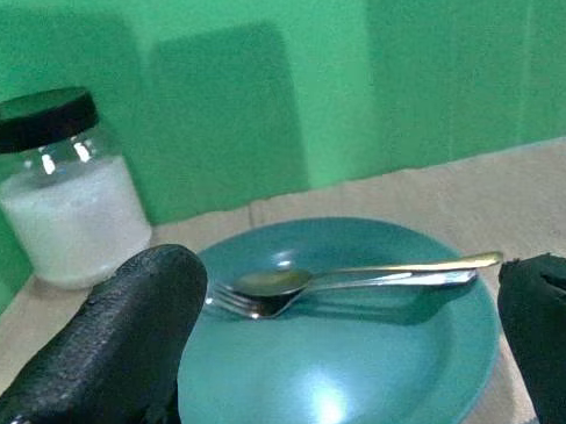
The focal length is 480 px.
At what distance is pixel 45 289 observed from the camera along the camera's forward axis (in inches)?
16.70

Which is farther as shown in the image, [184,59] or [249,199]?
[249,199]

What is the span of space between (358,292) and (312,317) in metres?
0.04

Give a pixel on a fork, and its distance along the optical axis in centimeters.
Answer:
[235, 296], 34.2 centimeters

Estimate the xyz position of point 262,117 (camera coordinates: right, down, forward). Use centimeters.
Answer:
(-2.0, -9.2, 47.2)

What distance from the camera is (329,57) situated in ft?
1.48

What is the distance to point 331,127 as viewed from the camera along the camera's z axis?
0.48m

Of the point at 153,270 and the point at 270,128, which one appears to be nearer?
the point at 153,270

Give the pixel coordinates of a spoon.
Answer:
[279,280]

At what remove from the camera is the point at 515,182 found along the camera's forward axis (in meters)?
0.45

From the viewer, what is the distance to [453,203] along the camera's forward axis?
1.438 feet

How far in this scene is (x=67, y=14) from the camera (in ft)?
1.36

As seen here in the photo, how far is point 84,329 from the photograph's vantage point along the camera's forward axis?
2.64 inches

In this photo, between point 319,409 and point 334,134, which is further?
point 334,134

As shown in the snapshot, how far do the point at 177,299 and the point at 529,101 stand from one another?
51.7 cm

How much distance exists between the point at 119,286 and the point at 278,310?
25.8 centimetres

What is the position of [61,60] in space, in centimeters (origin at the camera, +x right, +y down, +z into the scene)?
(-19.4, -13.3, 43.2)

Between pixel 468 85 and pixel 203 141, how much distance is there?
0.28 m

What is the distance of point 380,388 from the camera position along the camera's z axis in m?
0.26
